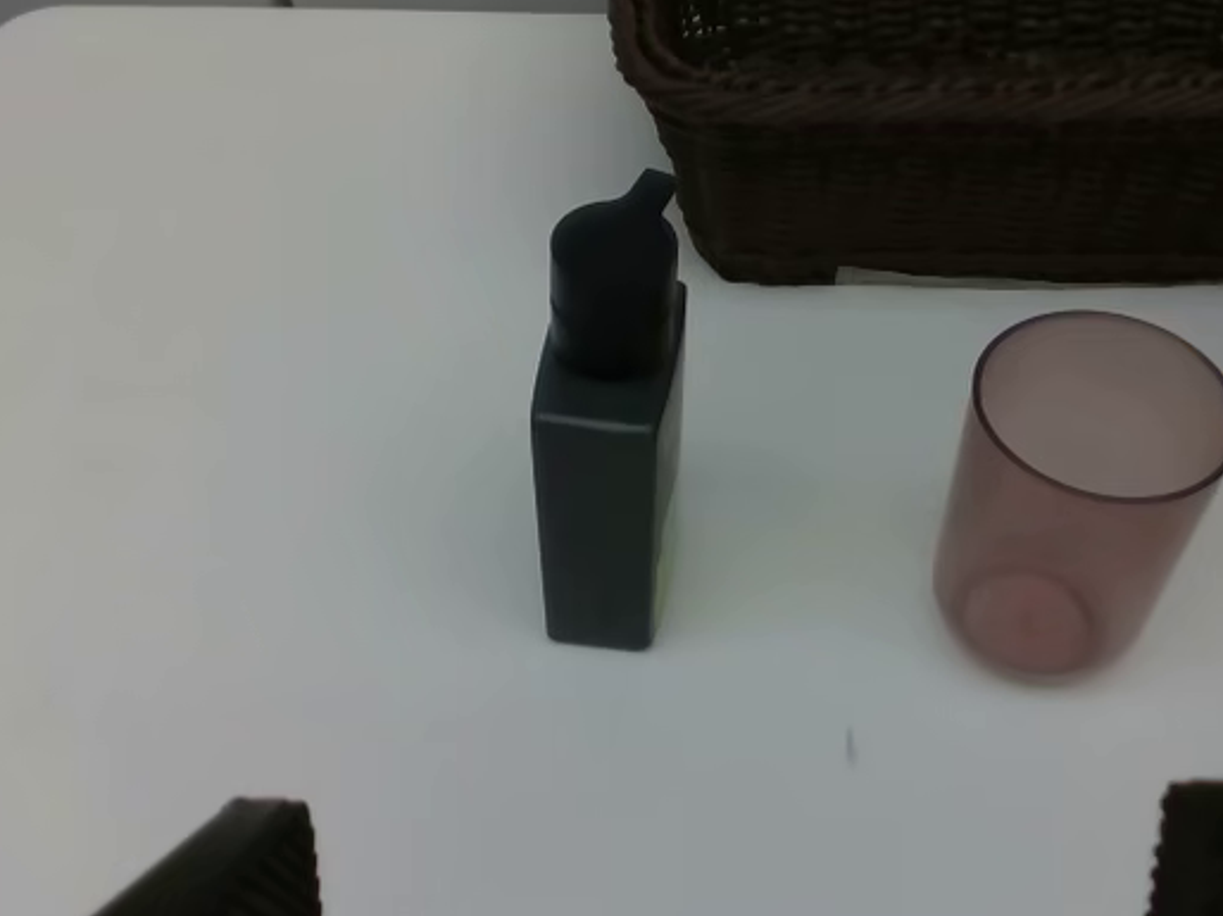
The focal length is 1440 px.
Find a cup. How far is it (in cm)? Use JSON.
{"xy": [1086, 498], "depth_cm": 35.9}
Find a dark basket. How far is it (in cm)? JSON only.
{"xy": [1017, 132], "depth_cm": 47.7}
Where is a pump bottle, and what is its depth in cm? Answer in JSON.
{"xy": [607, 465], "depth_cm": 37.2}
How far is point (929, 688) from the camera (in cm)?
43.5
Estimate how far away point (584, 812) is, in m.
0.406
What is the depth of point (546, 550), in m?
0.407
